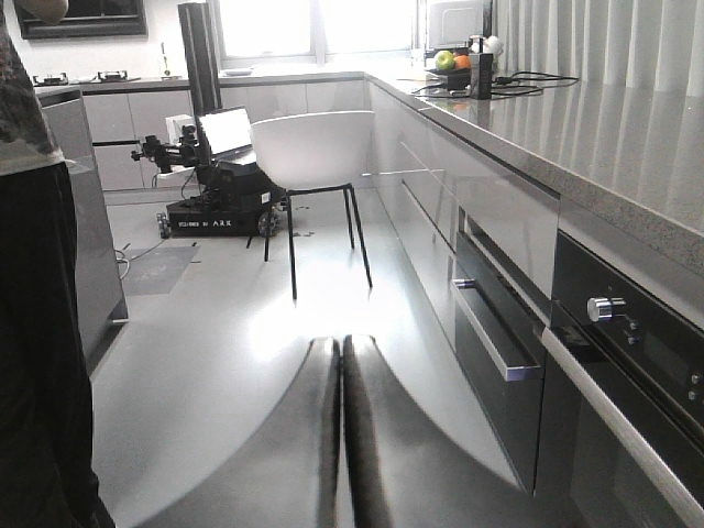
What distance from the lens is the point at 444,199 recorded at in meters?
1.676

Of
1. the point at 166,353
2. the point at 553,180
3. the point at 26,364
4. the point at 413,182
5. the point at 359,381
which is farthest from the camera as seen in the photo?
the point at 413,182

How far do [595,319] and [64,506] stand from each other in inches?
39.97

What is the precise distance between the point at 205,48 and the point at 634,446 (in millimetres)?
3044

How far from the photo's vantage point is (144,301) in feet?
8.053

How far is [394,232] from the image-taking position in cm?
313.4

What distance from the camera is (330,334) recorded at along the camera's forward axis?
6.878ft

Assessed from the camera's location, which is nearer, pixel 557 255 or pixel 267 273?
pixel 557 255

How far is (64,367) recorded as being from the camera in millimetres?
1014

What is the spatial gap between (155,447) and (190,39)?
234.3cm

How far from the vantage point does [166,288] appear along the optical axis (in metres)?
2.580

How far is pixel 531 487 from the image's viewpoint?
113.1 cm

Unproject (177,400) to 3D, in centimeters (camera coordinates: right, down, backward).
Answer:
(-50.0, 50.7, -174.4)

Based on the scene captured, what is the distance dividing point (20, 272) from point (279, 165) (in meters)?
1.515

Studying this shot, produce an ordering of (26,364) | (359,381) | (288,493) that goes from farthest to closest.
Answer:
(26,364) > (359,381) > (288,493)

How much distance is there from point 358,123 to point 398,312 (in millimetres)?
802

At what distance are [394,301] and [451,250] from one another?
27.80 inches

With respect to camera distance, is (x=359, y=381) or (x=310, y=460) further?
(x=359, y=381)

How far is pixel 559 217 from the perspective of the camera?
33.38 inches

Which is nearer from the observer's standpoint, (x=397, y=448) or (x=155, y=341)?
(x=397, y=448)

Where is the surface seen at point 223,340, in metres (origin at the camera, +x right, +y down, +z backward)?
(-0.427, 0.380, -2.094)

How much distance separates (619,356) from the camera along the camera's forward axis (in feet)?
2.321

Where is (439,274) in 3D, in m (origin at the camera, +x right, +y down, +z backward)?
(0.362, 0.117, -1.909)
